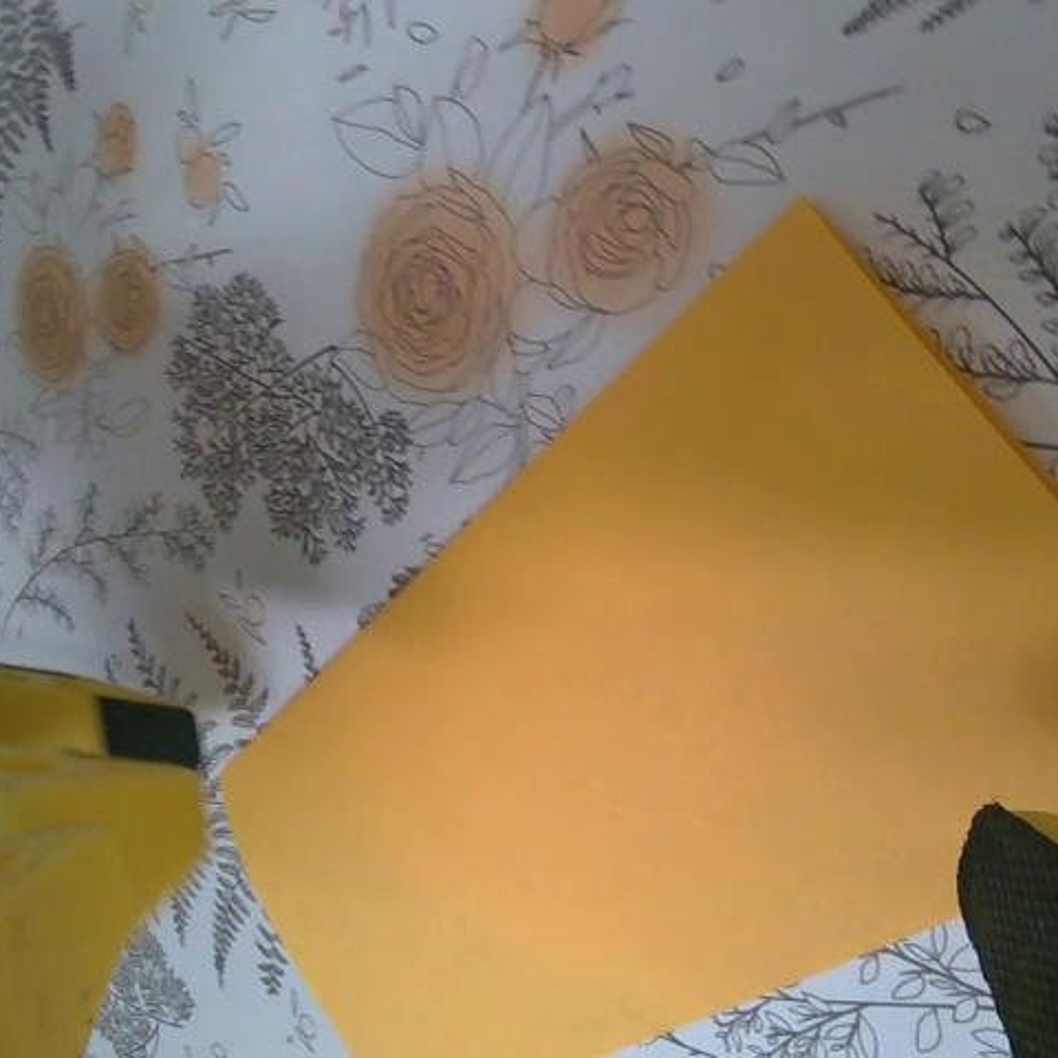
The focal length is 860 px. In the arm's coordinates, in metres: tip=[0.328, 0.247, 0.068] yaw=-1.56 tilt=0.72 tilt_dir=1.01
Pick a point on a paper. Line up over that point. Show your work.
Paper: pixel (662, 750)
Where the gripper would land: (744, 730)
Gap right in the picture ≈ -0.015 m
Gap up in the picture ≈ -0.007 m
Picture right, in the arm's axes = (cos(yaw), sin(yaw)) = (cos(-1.56), sin(-1.56)) = (0.011, -1.000)
Picture up, in the arm's axes = (-sin(yaw), cos(yaw)) = (1.000, 0.011)
Move = gap right · picture right + gap up · picture up = -0.015 · (0.011, -1.000) + (-0.007) · (1.000, 0.011) = (-0.007, 0.015) m
Goal = tip + move = (0.328, 0.247) + (-0.007, 0.015) = (0.321, 0.262) m
Distance to move = √((-0.007)² + 0.015²) = 0.017 m
Lined up before the move (within 0.02 m)? 0.017 < 0.02, so yes
